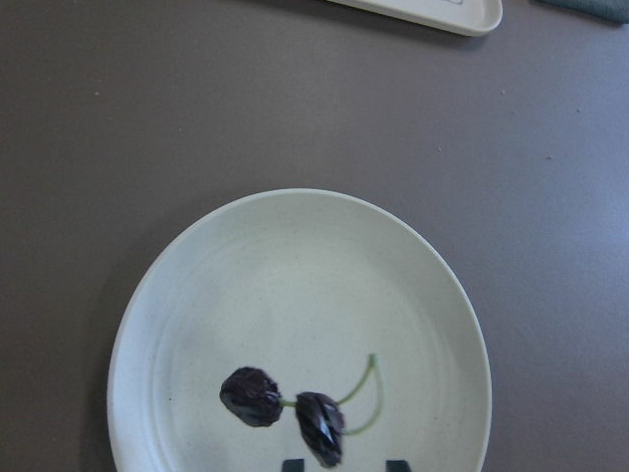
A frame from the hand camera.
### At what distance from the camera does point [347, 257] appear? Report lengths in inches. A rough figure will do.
11

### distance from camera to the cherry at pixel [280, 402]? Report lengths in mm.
212

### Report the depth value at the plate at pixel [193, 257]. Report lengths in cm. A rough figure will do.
23

